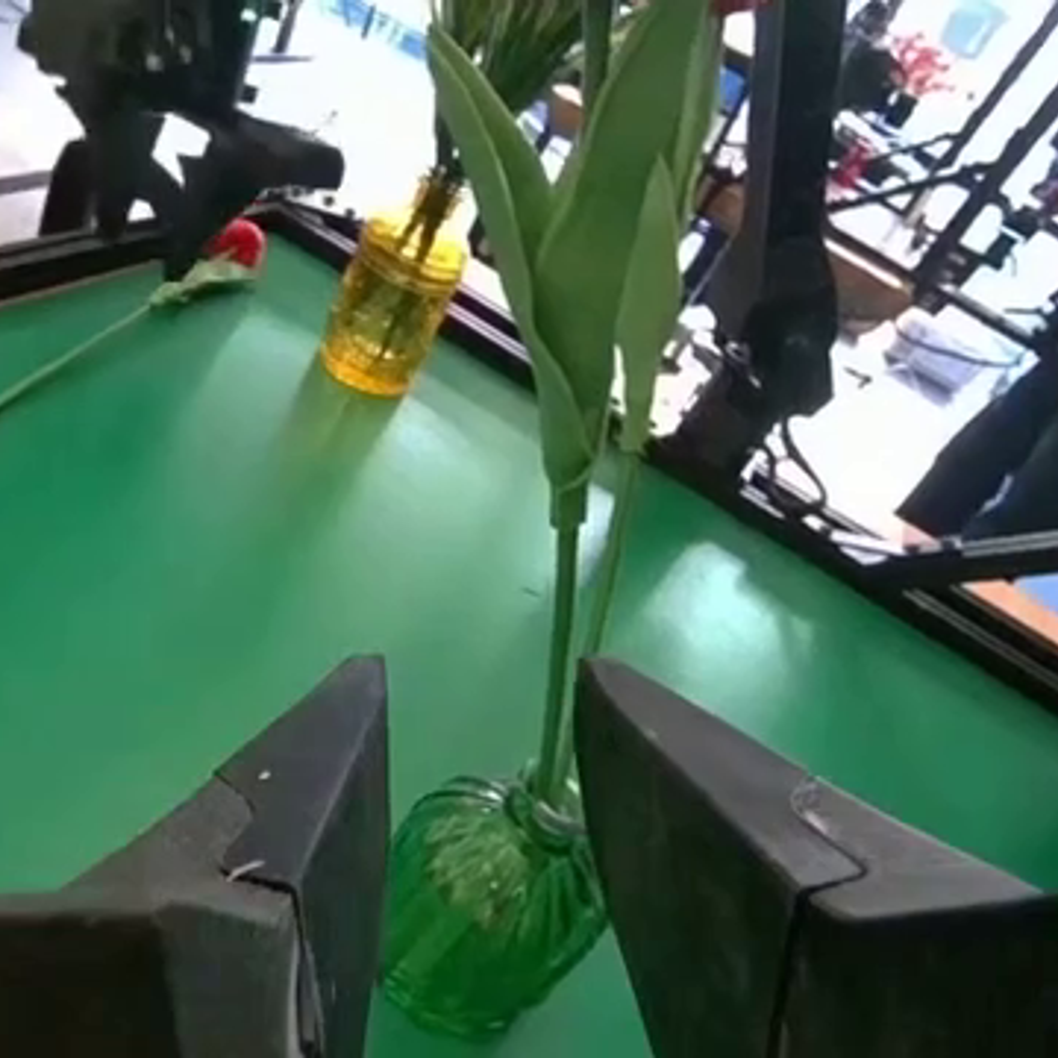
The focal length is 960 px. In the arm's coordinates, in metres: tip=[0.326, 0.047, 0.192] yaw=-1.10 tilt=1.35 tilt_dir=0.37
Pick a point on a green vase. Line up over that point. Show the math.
Green vase: at (477, 897)
Going straight down, the gripper lands: below the image
Gap right in the image: about 0.076 m
Gap up in the image: about 0.086 m
Image right, in the arm's axes = (cos(yaw), sin(yaw)) = (cos(-1.10), sin(-1.10)) = (0.454, -0.891)
Image up, in the arm's axes = (-sin(yaw), cos(yaw)) = (0.891, 0.454)
Move = gap right * image right + gap up * image up = 0.076 * (0.454, -0.891) + 0.086 * (0.891, 0.454) = (0.111, -0.029) m
New position = tip + move = (0.326, 0.047) + (0.111, -0.029) = (0.437, 0.018) m
Distance to move = sqrt(0.111^2 + (-0.029)^2) = 0.115 m
Lined up before moving (within 0.02 m)? 0.115 >= 0.02, so no
